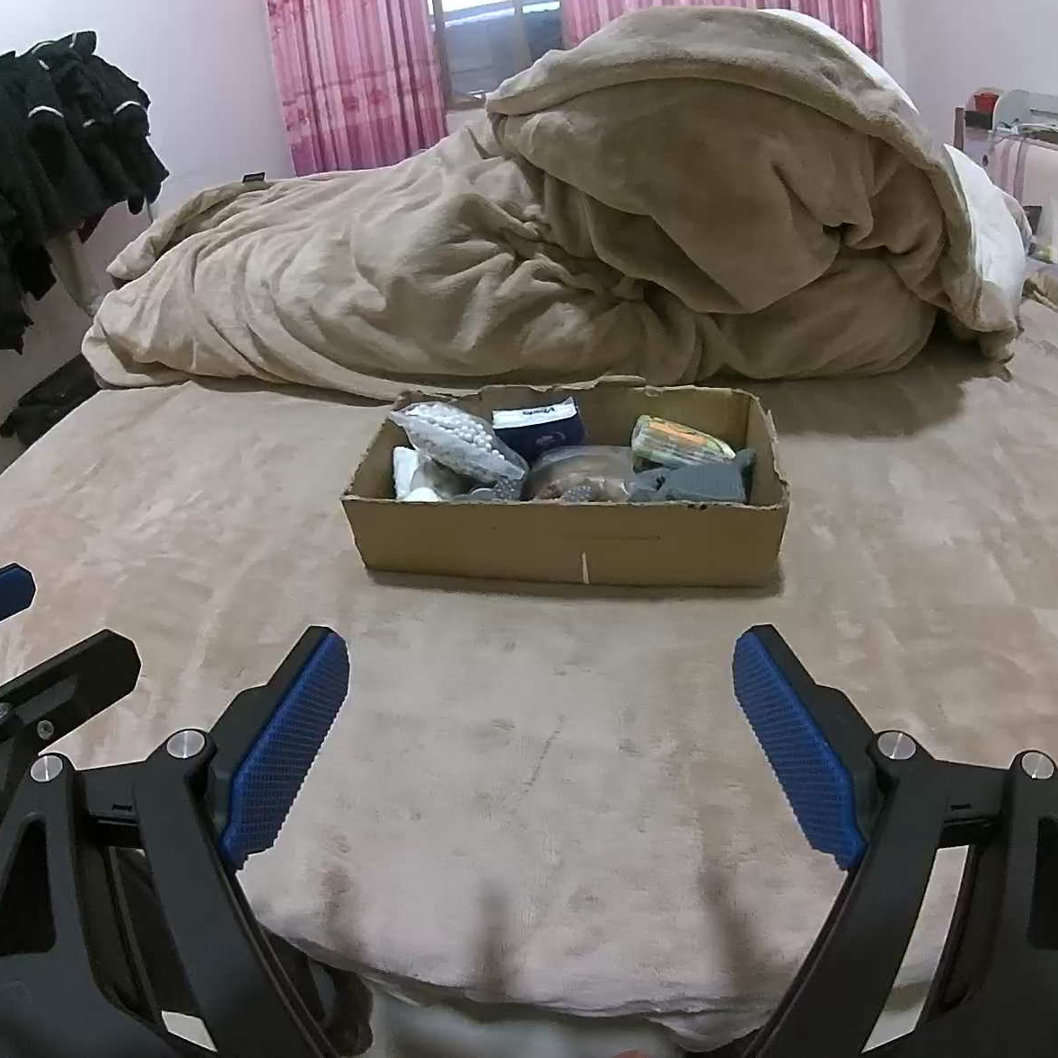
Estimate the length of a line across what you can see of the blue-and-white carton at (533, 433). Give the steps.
Real span ~ 5.3 cm
Edges: (501, 439), (583, 425)
Span in the image = sqrt((583 - 501)**2 + (439 - 425)**2) = 83 px
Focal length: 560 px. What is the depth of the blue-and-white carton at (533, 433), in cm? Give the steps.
Distance from the camera = focal length * real span / span in the image = 560 * 5.3 / 83 = 35.8 cm
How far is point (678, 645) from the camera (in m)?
0.286
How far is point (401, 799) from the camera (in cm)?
22.9
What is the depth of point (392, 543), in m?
0.325
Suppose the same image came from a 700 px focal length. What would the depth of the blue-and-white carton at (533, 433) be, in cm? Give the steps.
Distance from the camera = focal length * real span / span in the image = 700 * 5.3 / 83 = 44.7 cm
